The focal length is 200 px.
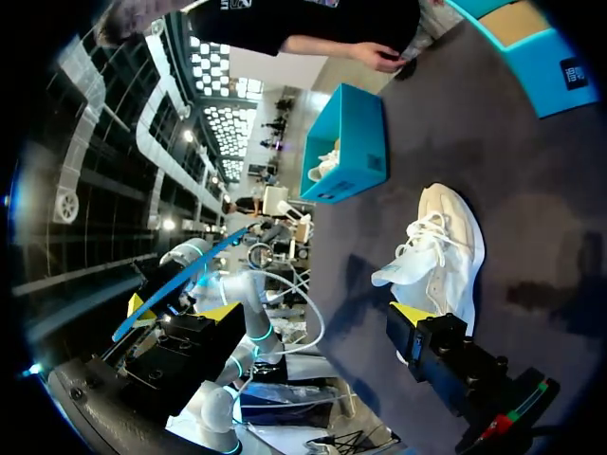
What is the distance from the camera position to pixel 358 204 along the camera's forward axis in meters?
0.62

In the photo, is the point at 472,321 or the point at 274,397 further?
the point at 274,397

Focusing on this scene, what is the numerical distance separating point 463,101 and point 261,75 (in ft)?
21.07

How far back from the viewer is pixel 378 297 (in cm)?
47.3

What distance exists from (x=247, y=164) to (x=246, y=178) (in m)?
0.57

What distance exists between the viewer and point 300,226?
7.877 feet

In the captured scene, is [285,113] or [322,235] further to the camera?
[285,113]

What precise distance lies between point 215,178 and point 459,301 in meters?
9.08

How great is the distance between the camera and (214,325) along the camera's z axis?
3.06 inches

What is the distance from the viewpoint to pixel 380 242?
1.620 feet

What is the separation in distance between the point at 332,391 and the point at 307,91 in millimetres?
7137

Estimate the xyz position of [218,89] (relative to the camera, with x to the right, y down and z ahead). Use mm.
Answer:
(-3642, -5333, 5318)

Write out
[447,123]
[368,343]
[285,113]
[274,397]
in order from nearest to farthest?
1. [447,123]
2. [368,343]
3. [274,397]
4. [285,113]

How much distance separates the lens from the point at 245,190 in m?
7.47

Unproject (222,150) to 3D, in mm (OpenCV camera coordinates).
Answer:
(-4124, -3627, 7502)

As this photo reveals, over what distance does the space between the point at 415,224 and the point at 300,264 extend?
129.11 inches

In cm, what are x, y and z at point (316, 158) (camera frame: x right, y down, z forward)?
(-0.2, -31.6, 80.7)

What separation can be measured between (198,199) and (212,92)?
455.2 cm

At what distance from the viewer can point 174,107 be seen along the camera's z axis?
4.68 meters

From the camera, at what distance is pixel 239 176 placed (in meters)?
7.61

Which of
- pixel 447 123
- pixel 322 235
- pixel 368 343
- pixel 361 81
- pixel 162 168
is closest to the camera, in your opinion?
pixel 447 123

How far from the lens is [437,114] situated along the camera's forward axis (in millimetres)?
310

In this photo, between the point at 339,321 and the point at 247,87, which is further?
the point at 247,87
